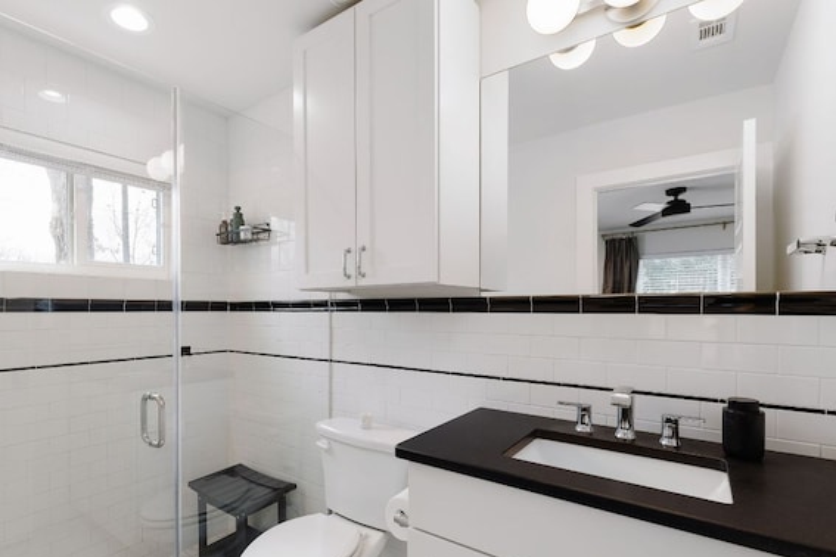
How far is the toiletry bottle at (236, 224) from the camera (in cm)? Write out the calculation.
Edge pixels: (237, 205), (237, 243)
Real span ≈ 18.5 cm
Apparent span = 243 − 205 = 38 px
Focal length ≈ 420 px
Distance from the camera = focal length × real span ÷ apparent span = 420 × 18.5 ÷ 38 = 204.5 cm
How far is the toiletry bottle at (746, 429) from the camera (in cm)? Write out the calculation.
Edge pixels: (744, 397), (744, 461)
Real span ≈ 15.6 cm
Apparent span = 461 − 397 = 64 px
Distance from the camera = focal length × real span ÷ apparent span = 420 × 15.6 ÷ 64 = 102.4 cm
